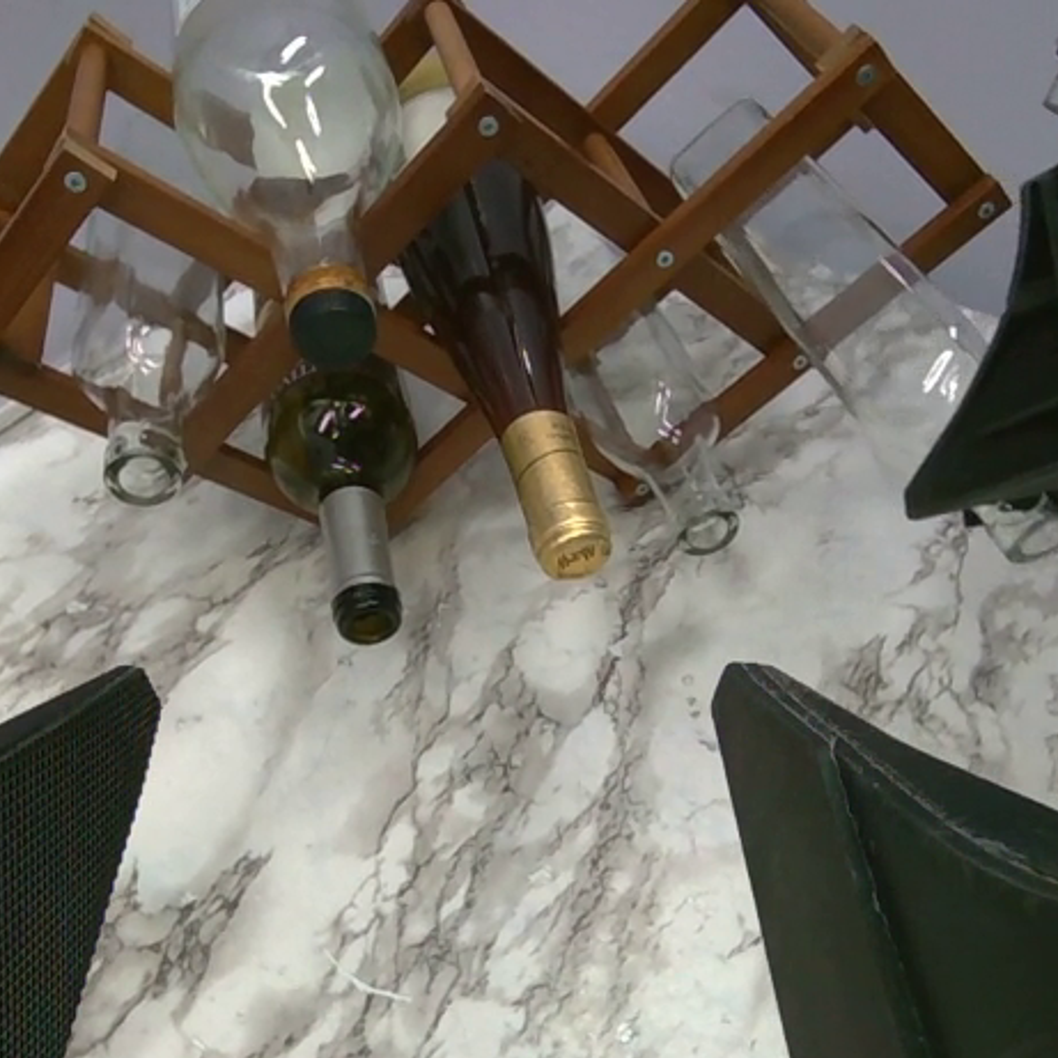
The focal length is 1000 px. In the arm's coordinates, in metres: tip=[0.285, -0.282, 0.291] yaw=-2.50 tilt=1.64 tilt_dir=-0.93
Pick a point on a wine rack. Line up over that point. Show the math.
Wine rack: at (63, 170)
Going straight down, the gripper lands: below the picture
Error right in the picture ≈ -0.143 m
Error up in the picture ≈ 0.263 m
Picture right, in the arm's axes = (cos(yaw), sin(yaw)) = (cos(-2.50), sin(-2.50)) = (-0.801, -0.598)
Picture up, in the arm's axes = (-sin(yaw), cos(yaw)) = (0.598, -0.801)
Move = error right · picture right + error up · picture up = -0.143 · (-0.801, -0.598) + 0.263 · (0.598, -0.801) = (0.272, -0.125) m
New position = tip + move = (0.285, -0.282) + (0.272, -0.125) = (0.557, -0.407) m
Distance to move = √(0.272² + (-0.125)²) = 0.299 m
Lined up before the move (within 0.02 m)? 0.299 ≥ 0.02, so no
